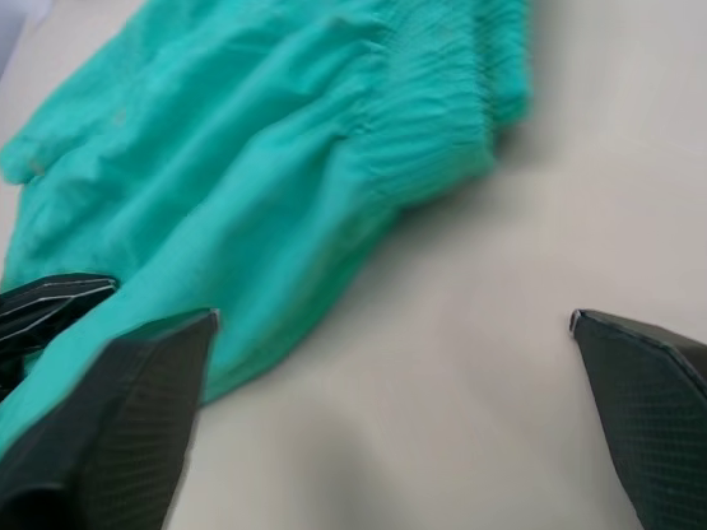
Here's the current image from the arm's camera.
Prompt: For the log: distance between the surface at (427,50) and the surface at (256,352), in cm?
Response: Around 8.9 centimetres.

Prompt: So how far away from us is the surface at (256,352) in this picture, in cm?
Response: Around 13.8 centimetres.

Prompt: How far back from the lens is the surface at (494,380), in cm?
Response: Around 10.6 centimetres.

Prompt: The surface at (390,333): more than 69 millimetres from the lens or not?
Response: Yes.

